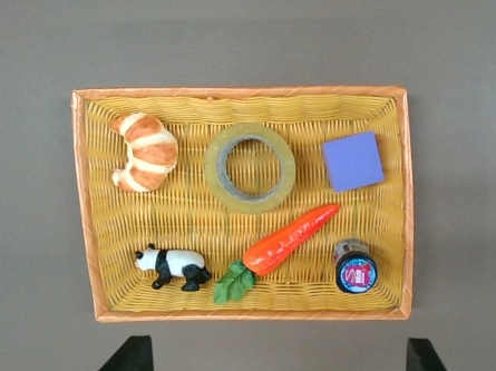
In a mirrored, selfie-style preview of this shot, which way from the croissant is the purple block @ 353,165: right or left?
Answer:
left
After rotating the image 360 degrees, does the tape appear to the left of the purple block @ 353,165?
Answer:
yes
With sorted(objs, key=lambda o: -o.x), would the croissant appear before or after a detection at the image's centre column?
Answer:
after
Which side of the gripper, left or right, faces away from the tape in the camera image?
Answer:
right
After rotating the image 180 degrees, would the croissant be shown lower than the tape?
Answer:
yes
Which of the tape or the croissant has the larger y coordinate if y increases upward in the image?
Answer:
the croissant
